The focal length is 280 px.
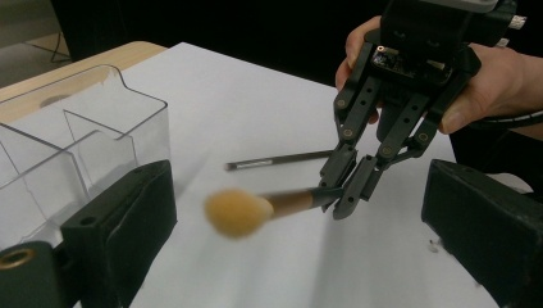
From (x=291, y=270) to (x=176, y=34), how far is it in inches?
37.01

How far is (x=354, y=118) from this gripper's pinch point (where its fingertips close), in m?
0.077

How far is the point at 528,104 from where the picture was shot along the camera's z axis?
0.211 m

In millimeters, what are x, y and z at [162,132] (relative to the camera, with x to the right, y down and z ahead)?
(-85, -16, 217)

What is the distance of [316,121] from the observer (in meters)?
0.397

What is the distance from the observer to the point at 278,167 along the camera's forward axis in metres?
0.309

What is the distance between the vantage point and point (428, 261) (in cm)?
25.0

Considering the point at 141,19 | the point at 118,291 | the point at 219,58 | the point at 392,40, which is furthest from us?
the point at 141,19

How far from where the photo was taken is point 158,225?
79mm

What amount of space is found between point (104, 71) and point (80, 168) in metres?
0.097

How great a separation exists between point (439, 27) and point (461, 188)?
0.095 m

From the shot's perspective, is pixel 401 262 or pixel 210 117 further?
pixel 210 117

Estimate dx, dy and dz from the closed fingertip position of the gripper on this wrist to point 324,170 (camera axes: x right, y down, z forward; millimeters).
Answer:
(22, 3, 55)

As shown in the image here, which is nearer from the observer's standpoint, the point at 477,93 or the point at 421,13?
the point at 421,13

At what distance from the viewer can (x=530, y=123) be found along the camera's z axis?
21.5cm

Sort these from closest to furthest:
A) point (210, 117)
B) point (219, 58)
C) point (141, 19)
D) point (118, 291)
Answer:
point (118, 291), point (210, 117), point (219, 58), point (141, 19)

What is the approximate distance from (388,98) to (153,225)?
166 millimetres

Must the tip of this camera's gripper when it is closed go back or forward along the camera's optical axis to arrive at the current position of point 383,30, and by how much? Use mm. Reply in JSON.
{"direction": "forward", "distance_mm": 38}

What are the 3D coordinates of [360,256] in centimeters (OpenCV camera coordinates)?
(7.9, 8.9, 24.2)

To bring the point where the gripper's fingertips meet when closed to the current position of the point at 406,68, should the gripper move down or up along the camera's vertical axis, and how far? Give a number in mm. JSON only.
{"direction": "up", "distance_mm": 58}

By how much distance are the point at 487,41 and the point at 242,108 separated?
29.1 centimetres

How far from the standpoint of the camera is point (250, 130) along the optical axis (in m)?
0.352

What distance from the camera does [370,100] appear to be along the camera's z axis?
6.80 inches

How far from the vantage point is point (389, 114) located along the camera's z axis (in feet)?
0.656

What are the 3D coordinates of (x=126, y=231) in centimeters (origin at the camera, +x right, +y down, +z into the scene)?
(-3.3, 1.8, 6.3)

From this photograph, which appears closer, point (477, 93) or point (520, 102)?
point (477, 93)

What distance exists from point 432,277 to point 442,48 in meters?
0.194
